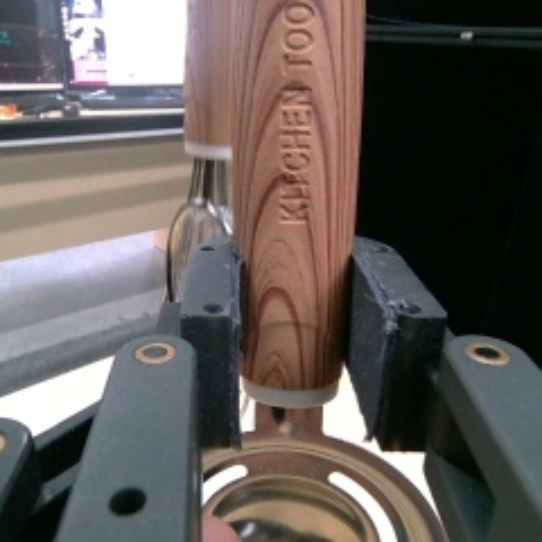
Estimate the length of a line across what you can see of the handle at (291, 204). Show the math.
Physical size: about 2.3 cm
Opposite edges: (238, 204), (353, 204)
Apparent size = 353 - 238 = 115 px
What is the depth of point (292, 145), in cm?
9.2
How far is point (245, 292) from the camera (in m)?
0.10
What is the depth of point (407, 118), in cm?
124.2
